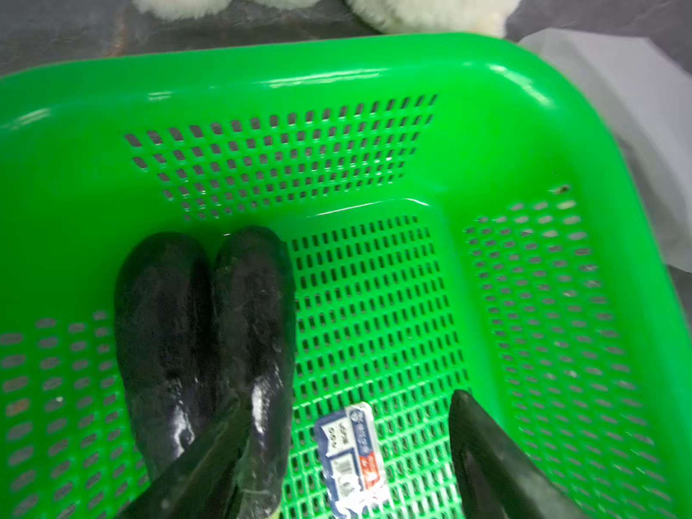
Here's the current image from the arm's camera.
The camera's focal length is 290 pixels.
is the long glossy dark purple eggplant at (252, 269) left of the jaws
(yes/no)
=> Yes.
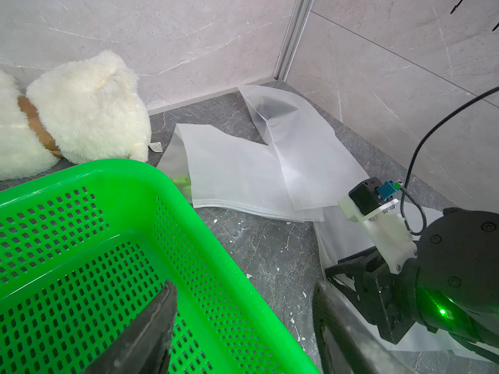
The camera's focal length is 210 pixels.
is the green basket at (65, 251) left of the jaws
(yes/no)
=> Yes.
